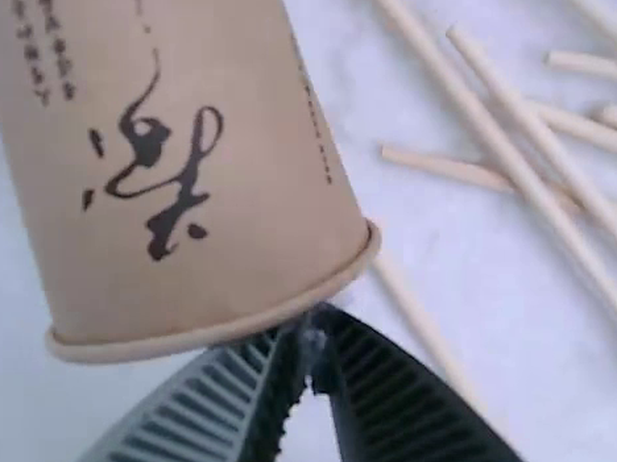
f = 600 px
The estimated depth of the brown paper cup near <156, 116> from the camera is 102 millimeters.
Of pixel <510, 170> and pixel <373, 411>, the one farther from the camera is pixel <510, 170>.
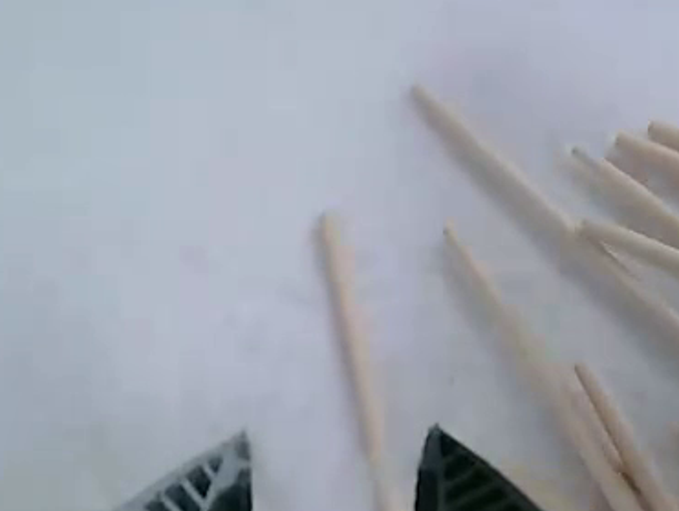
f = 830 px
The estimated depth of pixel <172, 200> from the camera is 209 millimeters.
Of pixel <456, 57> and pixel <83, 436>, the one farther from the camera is pixel <456, 57>.
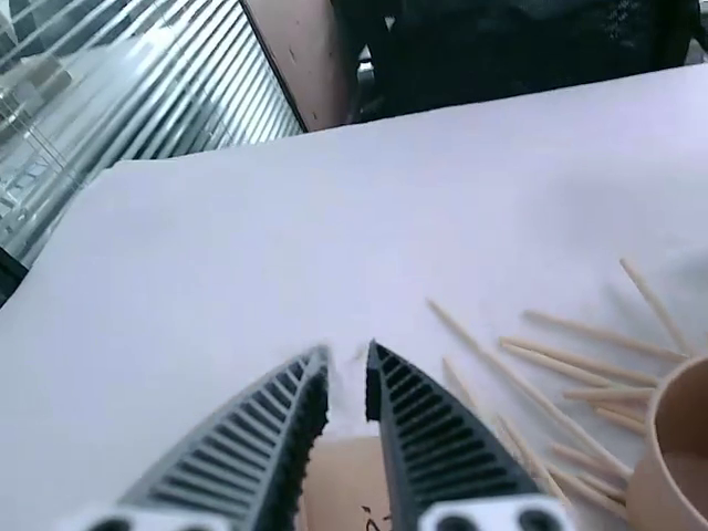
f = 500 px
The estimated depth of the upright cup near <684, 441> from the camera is 221 millimeters.
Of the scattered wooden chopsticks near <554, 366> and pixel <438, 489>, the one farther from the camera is the scattered wooden chopsticks near <554, 366>.
